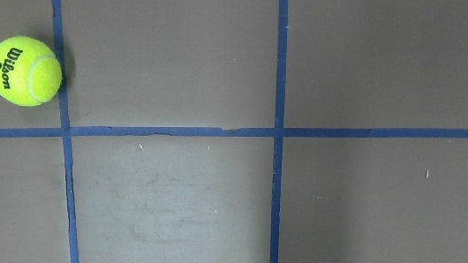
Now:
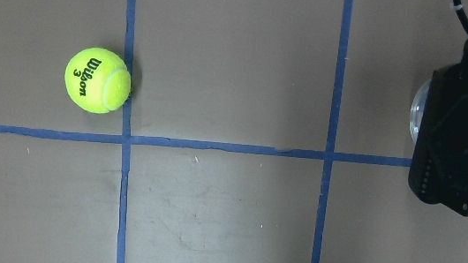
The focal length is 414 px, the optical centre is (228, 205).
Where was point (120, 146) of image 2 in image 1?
[60, 139]
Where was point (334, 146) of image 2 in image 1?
[283, 122]
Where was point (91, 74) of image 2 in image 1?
[12, 65]
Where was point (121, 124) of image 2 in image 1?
[59, 116]
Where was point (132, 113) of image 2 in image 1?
[69, 103]
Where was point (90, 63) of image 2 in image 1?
[10, 54]
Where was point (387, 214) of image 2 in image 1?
[344, 189]
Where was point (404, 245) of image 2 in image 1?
[365, 220]
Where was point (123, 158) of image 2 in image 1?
[64, 151]
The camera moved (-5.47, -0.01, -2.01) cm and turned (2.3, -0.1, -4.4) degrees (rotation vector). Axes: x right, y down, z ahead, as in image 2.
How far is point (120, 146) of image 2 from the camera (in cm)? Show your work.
Match in image 1: (60, 139)
Lens distortion: small
Corrected for the turn = (60, 139) rotated by (-2.3, 0.1, 4.4) degrees = (67, 143)
Disparity in x = 67 - 120 = -53 px
Pixels from centre = 67 - 228 = -161 px
Depth = (focal length * move right - pixels from centre * move ahead) / disparity = (414 * (-5.47) - (-161) * (-2.01)) / (-53) = (-2264.58 - 323.61) / (-53) = -2588.19 / (-53) = 48.8 cm
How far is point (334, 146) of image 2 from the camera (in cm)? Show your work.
Match in image 1: (283, 122)
Lens distortion: small
Corrected for the turn = (283, 122) rotated by (-2.3, 0.1, 4.4) degrees = (289, 144)
Disparity in x = 289 - 334 = -45 px
Pixels from centre = 289 - 228 = 61 px
Depth = (focal length * move right - pixels from centre * move ahead) / disparity = (414 * (-5.47) - 61 * (-2.01)) / (-45) = (-2264.58 - (-122.61)) / (-45) = -2141.97 / (-45) = 47.6 cm
